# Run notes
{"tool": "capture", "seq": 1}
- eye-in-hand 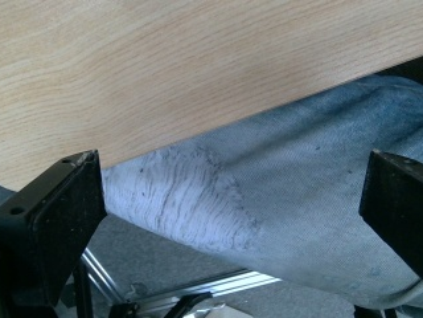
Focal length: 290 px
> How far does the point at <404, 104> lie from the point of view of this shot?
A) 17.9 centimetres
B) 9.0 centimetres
A)
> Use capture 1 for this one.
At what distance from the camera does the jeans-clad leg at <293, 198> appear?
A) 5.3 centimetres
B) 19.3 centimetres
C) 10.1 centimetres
B)
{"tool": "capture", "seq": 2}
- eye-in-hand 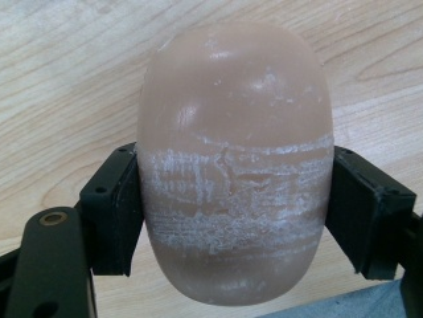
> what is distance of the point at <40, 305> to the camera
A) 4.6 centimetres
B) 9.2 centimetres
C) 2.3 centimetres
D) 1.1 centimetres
A)
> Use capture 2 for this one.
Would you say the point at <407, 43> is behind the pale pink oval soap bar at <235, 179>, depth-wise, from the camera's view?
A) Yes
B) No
A)
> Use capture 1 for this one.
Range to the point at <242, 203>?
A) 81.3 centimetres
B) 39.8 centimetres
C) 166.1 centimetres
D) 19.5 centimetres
D)
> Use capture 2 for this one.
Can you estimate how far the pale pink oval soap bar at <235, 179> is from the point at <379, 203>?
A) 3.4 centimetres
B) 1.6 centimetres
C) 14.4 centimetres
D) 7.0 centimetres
A)
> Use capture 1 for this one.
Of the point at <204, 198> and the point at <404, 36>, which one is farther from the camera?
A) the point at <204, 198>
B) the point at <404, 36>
A)
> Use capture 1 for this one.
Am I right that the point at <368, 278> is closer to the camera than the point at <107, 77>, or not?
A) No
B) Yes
A)
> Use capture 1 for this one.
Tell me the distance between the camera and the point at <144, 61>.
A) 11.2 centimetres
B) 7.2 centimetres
A)
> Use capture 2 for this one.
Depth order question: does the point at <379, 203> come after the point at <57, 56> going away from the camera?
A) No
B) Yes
A)
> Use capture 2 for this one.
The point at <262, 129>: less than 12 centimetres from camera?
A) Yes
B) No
A)
